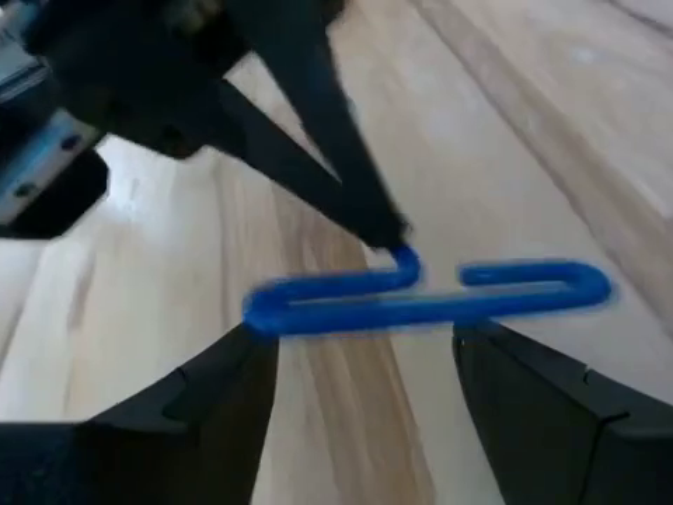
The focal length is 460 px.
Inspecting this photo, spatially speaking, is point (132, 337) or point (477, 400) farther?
point (132, 337)

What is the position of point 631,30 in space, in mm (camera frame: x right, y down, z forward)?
(121, -91, 188)

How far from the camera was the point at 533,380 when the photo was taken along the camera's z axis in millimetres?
73

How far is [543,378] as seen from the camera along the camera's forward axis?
2.82 inches

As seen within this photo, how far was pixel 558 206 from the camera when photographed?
0.497 feet

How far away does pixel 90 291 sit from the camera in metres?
0.218

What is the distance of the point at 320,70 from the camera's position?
3.94 inches

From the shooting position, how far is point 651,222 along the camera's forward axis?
0.447 ft

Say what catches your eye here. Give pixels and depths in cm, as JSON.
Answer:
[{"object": "blue hook", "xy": [424, 310], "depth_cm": 9.1}]

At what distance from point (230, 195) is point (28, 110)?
108 mm

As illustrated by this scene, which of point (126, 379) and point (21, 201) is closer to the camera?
point (21, 201)

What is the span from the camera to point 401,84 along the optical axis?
22.5 cm

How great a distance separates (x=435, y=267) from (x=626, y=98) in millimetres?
96

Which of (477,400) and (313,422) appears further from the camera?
(313,422)

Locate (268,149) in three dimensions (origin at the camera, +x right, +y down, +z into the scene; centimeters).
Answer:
(-1.5, -2.3, 10.3)

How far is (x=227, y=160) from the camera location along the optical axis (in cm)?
24.2

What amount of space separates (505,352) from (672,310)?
0.069m

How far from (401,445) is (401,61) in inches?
7.52
